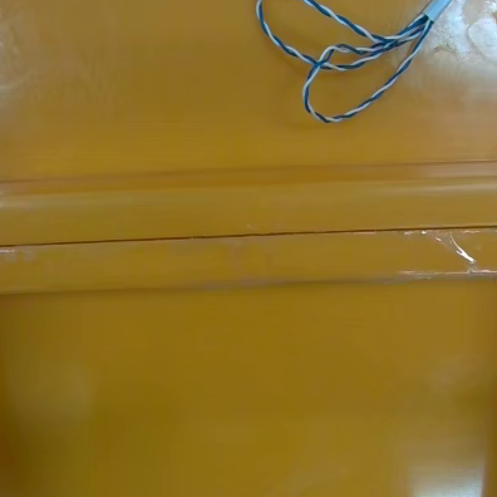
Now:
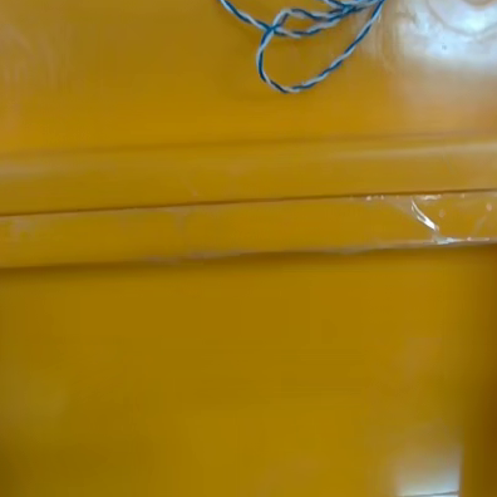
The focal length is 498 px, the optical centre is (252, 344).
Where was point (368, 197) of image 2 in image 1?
[409, 231]
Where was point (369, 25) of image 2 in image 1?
[410, 59]
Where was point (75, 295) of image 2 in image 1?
[123, 308]
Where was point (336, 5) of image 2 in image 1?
[380, 40]
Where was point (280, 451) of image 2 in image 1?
[311, 459]
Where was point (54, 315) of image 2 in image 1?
[102, 326]
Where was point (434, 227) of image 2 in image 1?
[471, 260]
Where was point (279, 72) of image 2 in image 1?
[323, 103]
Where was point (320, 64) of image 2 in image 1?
[362, 95]
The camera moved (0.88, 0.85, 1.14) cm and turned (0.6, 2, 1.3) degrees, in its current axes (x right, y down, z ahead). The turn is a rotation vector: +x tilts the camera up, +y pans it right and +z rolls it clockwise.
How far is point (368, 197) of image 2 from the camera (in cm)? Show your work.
In image 1: (409, 231)
Lens distortion: small
Corrected for the turn = (409, 231) rotated by (-0.6, -2, -1.3) degrees = (387, 234)
Parallax in y = 234 - 197 = 37 px
Pixels from centre = 234 - 344 = -110 px
Depth = (focal length · move down - pixels from centre · move ahead) / parallax = (498 · 0.85 - (-110) · 1.14) / 37 = (423.3 - (-125.4)) / 37 = 548.7 / 37 = 14.8 cm
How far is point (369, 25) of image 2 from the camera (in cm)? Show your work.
In image 1: (410, 59)
Lens distortion: small
Corrected for the turn = (410, 59) rotated by (-0.6, -2, -1.3) degrees = (384, 65)
Parallax in y = 65 - 25 = 40 px
Pixels from centre = 65 - 344 = -279 px
Depth = (focal length · move down - pixels from centre · move ahead) / parallax = (498 · 0.85 - (-279) · 1.14) / 40 = (423.3 - (-318.06)) / 40 = 741.36 / 40 = 18.5 cm
